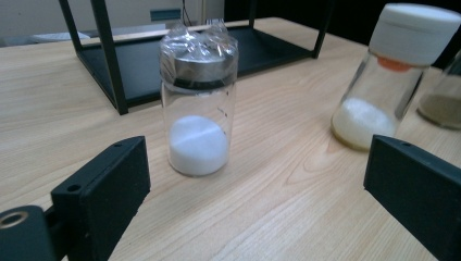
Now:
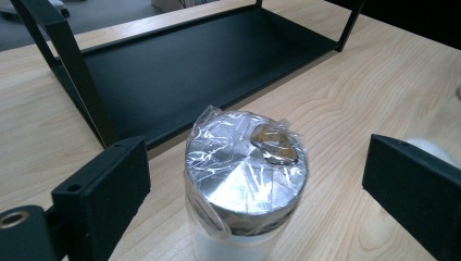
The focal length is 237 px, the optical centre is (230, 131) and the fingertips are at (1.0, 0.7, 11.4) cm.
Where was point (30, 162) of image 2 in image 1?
[53, 103]
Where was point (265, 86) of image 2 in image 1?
[247, 73]
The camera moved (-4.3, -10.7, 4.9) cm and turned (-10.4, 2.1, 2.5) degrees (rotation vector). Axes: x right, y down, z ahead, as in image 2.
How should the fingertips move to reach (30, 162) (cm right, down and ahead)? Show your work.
Same point in image 1: (53, 103)
Lens distortion: small
With the camera's turn undone = (53, 103) rotated by (10.4, -2.1, -2.5) degrees = (30, 65)
Shift in y = 65 - 162 = -97 px
Pixels from centre = 65 - 131 = -66 px
Depth = (focal length × move down - pixels from centre × move ahead) / shift = (237 × (-10.7) - (-66) × 4.9) / (-97) = (-2535.9 - (-323.4)) / (-97) = -2212.5 / (-97) = 22.8 cm
Right of the camera ≈ -19.4 cm
Down from the camera ≈ 3.1 cm
Offset = (right, down, depth) - fingertips = (-19.4, 3.1, 22.8) - (1.0, 0.7, 11.4) = (-20.4, 2.4, 11.4) cm
Between the fingers? no
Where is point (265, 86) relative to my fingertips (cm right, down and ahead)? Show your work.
Same point in image 1: (247, 73)
Lens distortion: small
With the camera's turn undone = (247, 73) rotated by (10.4, -2.1, -2.5) degrees = (235, 24)
Shift in y = 24 - 86 = -62 px
Pixels from centre = 24 - 131 = -107 px
Depth = (focal length × move down - pixels from centre × move ahead) / shift = (237 × (-10.7) - (-107) × 4.9) / (-62) = (-2535.9 - (-524.3)) / (-62) = -2011.6 / (-62) = 32.4 cm
Right of the camera = (x - centre x) × depth / focal length = (265 - 230) × 32.4 / 237 = 4.8 cm
Down from the camera = (y - centre y) × depth / focal length = (86 - 131) × 32.4 / 237 = -6.2 cm
Offset = (right, down, depth) - fingertips = (4.8, -6.2, 32.4) - (1.0, 0.7, 11.4) = (3.8, -6.9, 21.0) cm
Between the fingers? no
